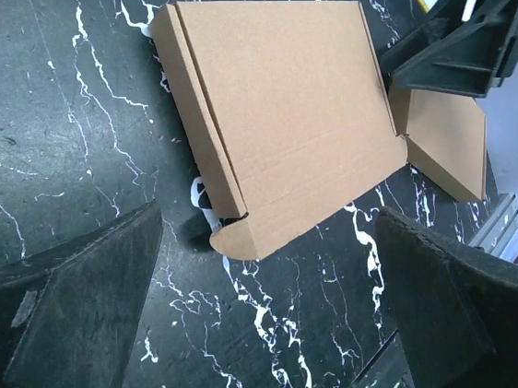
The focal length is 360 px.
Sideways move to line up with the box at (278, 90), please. Lining my fingers up with the box at (278, 90) takes a sideways move of 0.6cm right.
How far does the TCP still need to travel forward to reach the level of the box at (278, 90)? The approach-axis offset between the TCP and the box at (278, 90) is 11.8cm.
